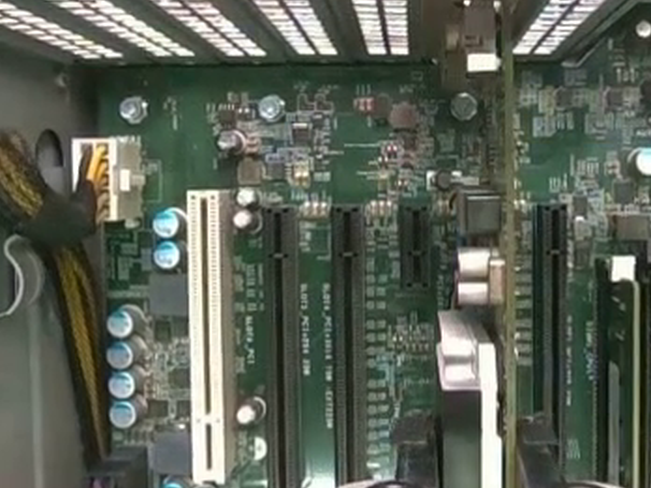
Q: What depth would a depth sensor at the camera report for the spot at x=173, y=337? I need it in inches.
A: 9.1
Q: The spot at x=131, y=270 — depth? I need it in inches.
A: 9.2
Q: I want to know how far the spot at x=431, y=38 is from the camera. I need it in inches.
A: 7.2
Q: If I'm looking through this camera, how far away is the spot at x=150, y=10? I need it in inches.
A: 6.2
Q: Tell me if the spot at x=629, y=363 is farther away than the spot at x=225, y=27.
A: yes
